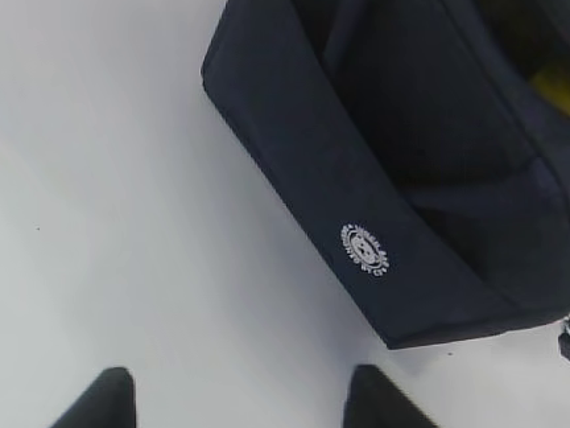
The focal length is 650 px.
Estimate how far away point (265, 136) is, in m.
0.36
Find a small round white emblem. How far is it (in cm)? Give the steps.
Position in the image: (364, 247)
Opposite edges: (342, 227), (386, 271)
Size in pixels = sqrt((386 - 342)**2 + (271 - 227)**2) = 62 px
Actual size ~ 3.2 cm
Depth = focal length * actual size / size in pixels = 650 * 3.2 / 62 = 33.5 cm
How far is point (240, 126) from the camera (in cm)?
38.7
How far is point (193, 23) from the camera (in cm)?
42.2
